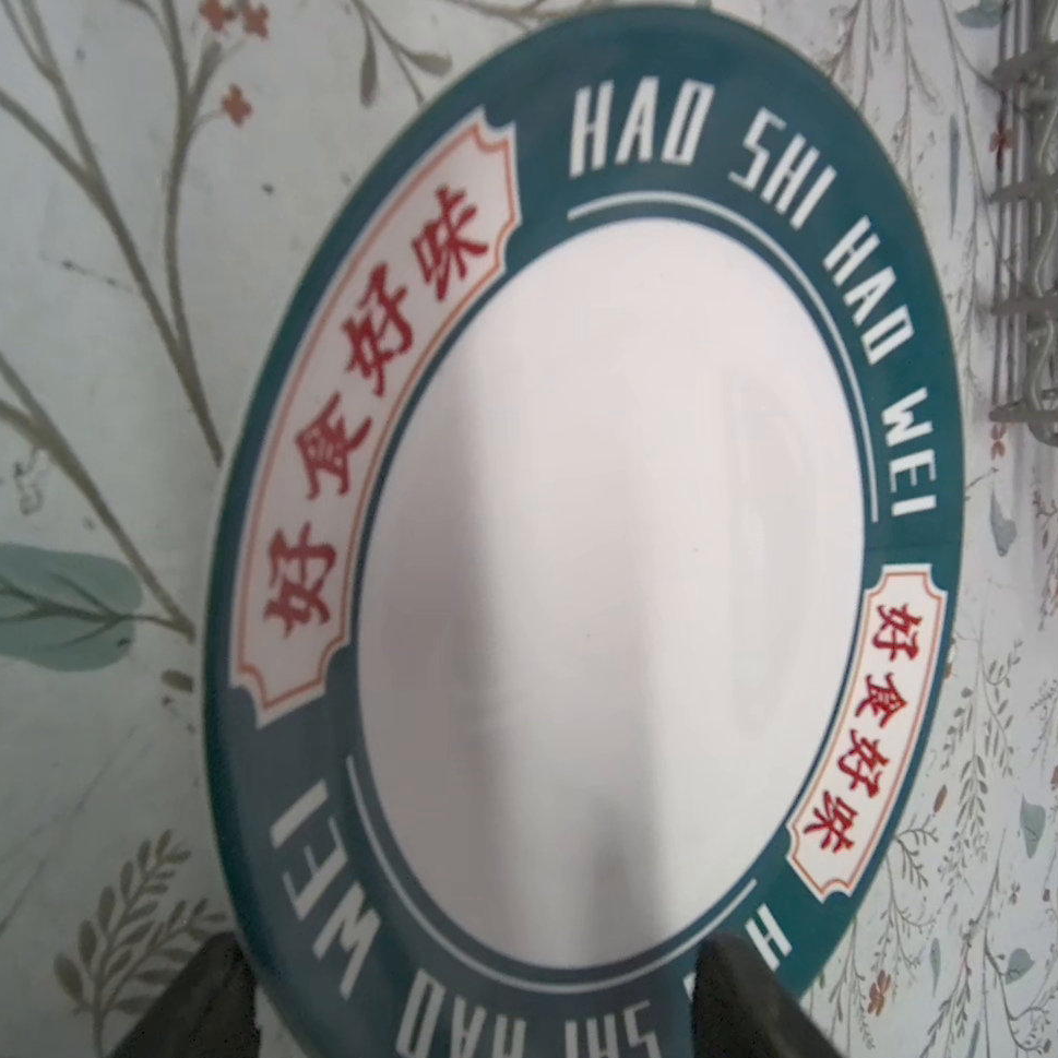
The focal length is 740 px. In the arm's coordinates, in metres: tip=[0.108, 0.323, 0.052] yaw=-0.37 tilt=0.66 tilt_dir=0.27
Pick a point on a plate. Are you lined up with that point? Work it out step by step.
Plate: pixel (584, 579)
Going straight down, the gripper lands at: (398, 903)
Offset right in the picture ~ 0.041 m
Offset up in the picture ~ 0.044 m
Picture right, in the arm's axes = (cos(yaw), sin(yaw)) = (cos(-0.37), sin(-0.37)) = (0.932, -0.362)
Picture up, in the arm's axes = (-sin(yaw), cos(yaw)) = (0.362, 0.932)
Move = offset right * picture right + offset up * picture up = 0.041 * (0.932, -0.362) + 0.044 * (0.362, 0.932) = (0.054, 0.026) m
New position = tip + move = (0.108, 0.323) + (0.054, 0.026) = (0.162, 0.349) m
Distance to move = sqrt(0.054**2 + 0.026**2) = 0.060 m
Lined up (within 0.02 m)? 0.060 >= 0.02, so no
